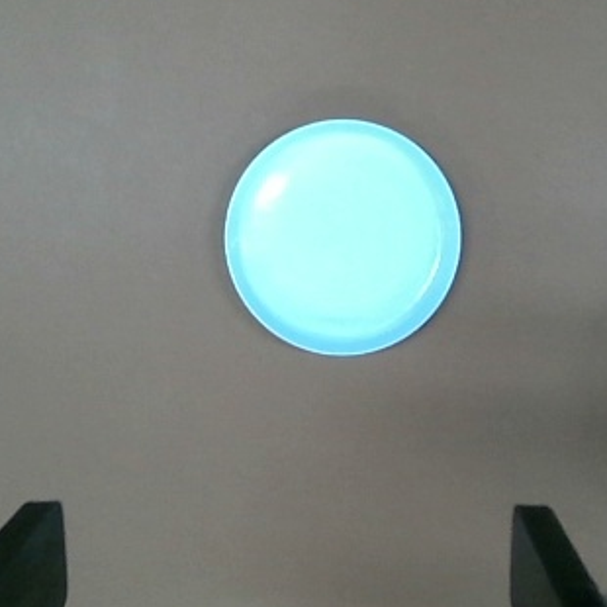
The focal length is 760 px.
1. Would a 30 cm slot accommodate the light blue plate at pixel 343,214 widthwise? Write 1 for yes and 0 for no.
1
